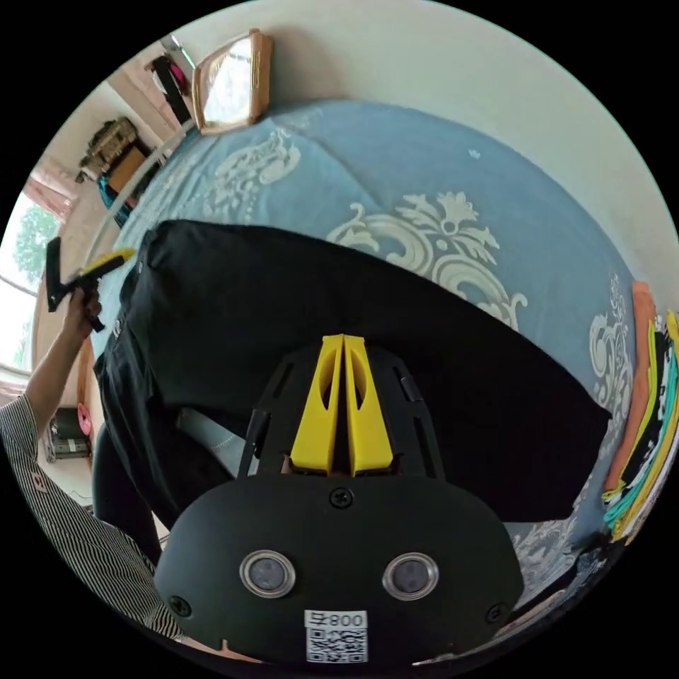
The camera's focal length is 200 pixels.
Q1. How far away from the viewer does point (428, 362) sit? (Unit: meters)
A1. around 0.193 m

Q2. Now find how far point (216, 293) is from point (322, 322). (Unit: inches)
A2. around 6.6 in

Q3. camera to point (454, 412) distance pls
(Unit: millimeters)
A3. around 179 mm

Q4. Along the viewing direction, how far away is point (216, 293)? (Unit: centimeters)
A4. around 24.3 cm

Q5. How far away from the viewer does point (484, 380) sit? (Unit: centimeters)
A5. around 17.9 cm

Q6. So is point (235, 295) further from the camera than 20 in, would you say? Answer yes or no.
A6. no

